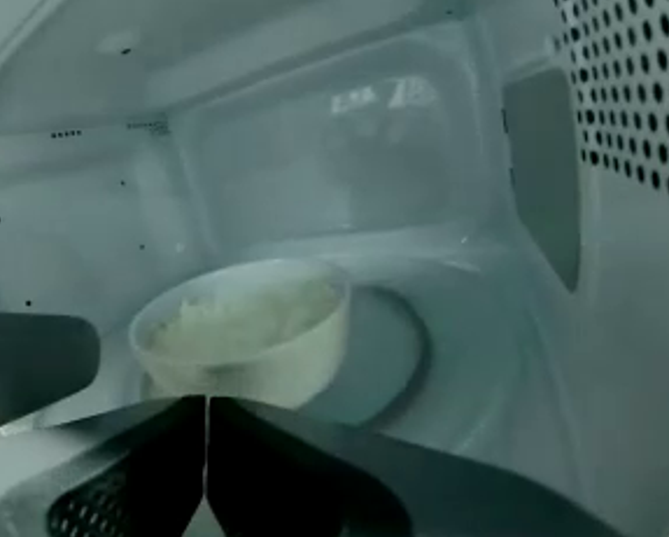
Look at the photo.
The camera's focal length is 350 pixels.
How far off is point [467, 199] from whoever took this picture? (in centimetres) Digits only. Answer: 29.0
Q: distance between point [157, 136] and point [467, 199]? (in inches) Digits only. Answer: 11.3
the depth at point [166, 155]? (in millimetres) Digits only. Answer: 313
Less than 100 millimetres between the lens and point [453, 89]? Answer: No
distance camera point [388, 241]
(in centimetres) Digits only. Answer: 32.0
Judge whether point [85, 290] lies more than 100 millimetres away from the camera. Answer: Yes
